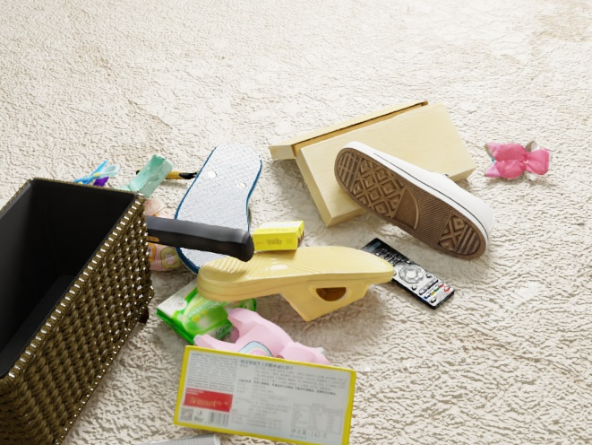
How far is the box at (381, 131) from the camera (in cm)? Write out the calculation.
Edge pixels: (269, 147), (475, 167)
True size parallel to the image plane ≈ 33.1 cm
Size in the image = √((475 - 269)² + (167 - 147)²) = 207 px
Focal length ≈ 820 px
Depth = focal length · true size / size in the image = 820 · 33.1 / 207 = 131.1 cm
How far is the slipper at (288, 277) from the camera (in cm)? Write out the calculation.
Edge pixels: (197, 285), (393, 275)
True size parallel to the image plane ≈ 26.3 cm
Size in the image = √((393 - 197)² + (285 - 275)²) = 196 px
Depth = focal length · true size / size in the image = 820 · 26.3 / 196 = 110.0 cm
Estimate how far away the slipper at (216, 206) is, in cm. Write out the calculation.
Edge pixels: (253, 149), (185, 265)
True size parallel to the image plane ≈ 20.2 cm
Size in the image = √((253 - 185)² + (265 - 149)²) = 134 px
Depth = focal length · true size / size in the image = 820 · 20.2 / 134 = 123.6 cm
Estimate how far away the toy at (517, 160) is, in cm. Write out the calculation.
Edge pixels: (487, 153), (549, 154)
True size parallel to the image plane ≈ 9.6 cm
Size in the image = √((549 - 487)² + (154 - 153)²) = 62 px
Depth = focal length · true size / size in the image = 820 · 9.6 / 62 = 127.0 cm
